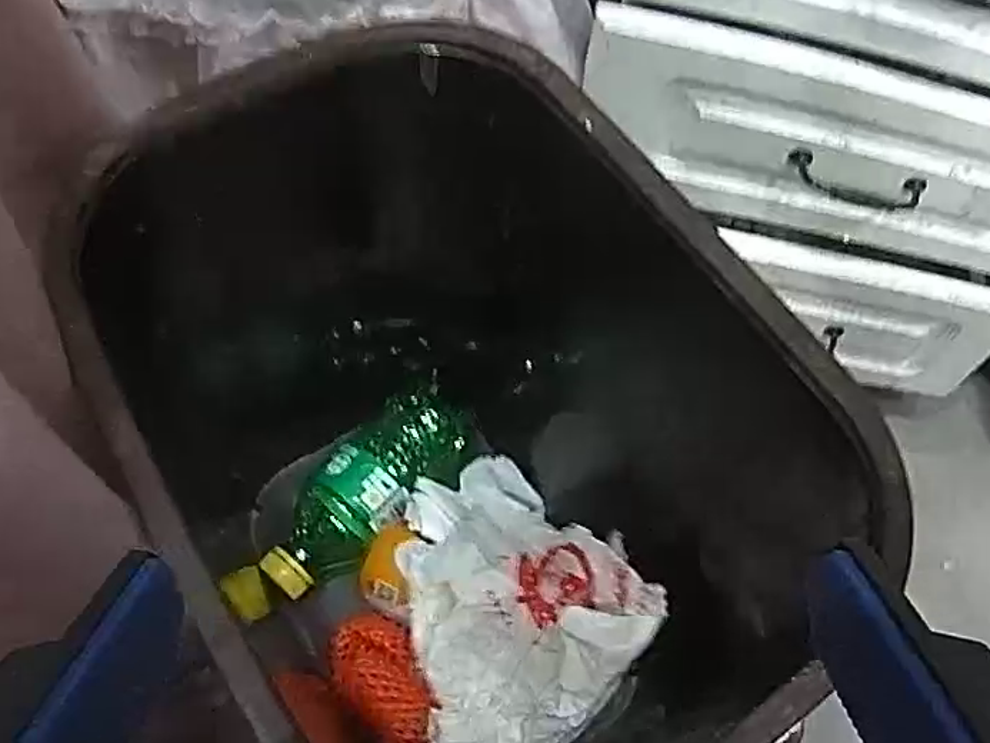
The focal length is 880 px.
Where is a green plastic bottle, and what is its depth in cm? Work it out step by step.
Location: (419, 437)
Endpoints: (263, 573), (452, 412)
Span in pixels = √((452 − 263)² + (573 − 412)²) = 248 px
True span ≈ 14.9 cm
Distance = focal length × true span / span in pixels = 880 × 14.9 / 248 = 52.9 cm
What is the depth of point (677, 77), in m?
0.566
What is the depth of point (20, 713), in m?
0.072
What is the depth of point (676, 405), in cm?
36.0
